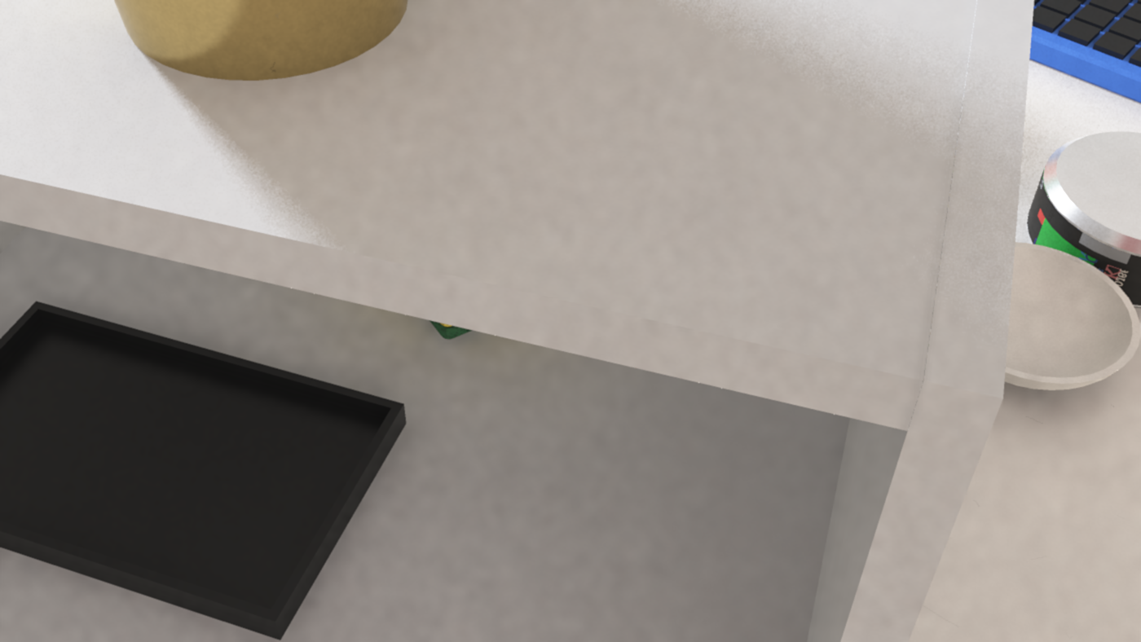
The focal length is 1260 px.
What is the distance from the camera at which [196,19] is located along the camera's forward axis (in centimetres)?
23.5

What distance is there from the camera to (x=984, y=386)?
7.49 inches

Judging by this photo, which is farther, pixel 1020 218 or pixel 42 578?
pixel 1020 218

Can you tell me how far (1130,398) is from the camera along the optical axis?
48.9 cm

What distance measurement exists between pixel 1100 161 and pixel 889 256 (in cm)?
37.5

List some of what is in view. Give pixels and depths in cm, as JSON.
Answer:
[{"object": "tray", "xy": [179, 465], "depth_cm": 43.8}]

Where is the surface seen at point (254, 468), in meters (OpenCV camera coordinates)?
(-0.110, 0.052, 0.438)

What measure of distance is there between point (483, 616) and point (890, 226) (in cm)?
23.0

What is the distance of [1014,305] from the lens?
51.9 centimetres

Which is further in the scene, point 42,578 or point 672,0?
point 42,578

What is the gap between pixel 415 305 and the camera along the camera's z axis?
0.703ft

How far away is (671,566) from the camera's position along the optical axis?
41.5cm

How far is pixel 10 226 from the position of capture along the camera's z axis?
52.2 centimetres

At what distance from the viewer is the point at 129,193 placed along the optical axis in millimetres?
220

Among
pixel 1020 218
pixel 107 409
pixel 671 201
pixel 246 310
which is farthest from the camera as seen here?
pixel 1020 218

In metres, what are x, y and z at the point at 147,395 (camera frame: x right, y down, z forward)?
(-0.155, 0.027, 0.461)

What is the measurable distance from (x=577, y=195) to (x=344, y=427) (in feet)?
0.826

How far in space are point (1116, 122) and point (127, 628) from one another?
506mm
